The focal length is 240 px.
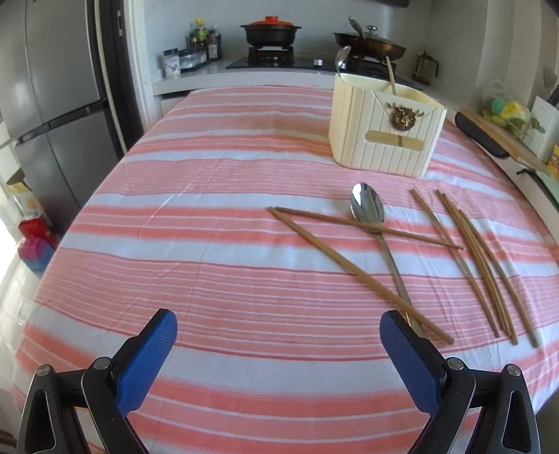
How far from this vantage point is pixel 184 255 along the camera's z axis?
0.736ft

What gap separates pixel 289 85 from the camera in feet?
2.225

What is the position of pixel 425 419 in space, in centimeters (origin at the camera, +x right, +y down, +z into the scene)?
(11.2, 14.3, 11.4)

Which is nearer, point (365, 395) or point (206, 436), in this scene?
point (206, 436)

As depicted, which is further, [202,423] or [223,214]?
[223,214]

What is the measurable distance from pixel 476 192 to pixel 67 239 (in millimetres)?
650

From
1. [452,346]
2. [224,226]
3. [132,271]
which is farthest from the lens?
[224,226]

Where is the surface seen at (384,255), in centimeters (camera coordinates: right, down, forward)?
(10.8, 2.8, 23.2)

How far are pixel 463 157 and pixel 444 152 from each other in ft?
0.212

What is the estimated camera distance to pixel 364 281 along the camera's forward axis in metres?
0.210

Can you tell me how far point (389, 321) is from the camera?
0.313 feet

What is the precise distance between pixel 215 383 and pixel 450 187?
42.7 cm

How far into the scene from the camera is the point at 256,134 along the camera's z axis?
0.410 meters

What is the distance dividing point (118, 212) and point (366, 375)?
326 mm

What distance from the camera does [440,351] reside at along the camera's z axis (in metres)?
0.155

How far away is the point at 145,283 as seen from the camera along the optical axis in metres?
0.198

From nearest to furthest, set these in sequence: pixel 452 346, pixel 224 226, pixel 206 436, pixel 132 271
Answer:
pixel 206 436, pixel 452 346, pixel 132 271, pixel 224 226

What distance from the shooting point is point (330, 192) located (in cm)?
30.1

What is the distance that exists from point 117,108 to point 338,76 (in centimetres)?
74.9

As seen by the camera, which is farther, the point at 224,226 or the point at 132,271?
the point at 224,226

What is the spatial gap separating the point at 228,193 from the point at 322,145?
196 millimetres

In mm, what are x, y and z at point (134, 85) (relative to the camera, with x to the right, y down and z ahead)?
(-468, -473, 591)

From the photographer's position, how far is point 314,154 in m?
0.370
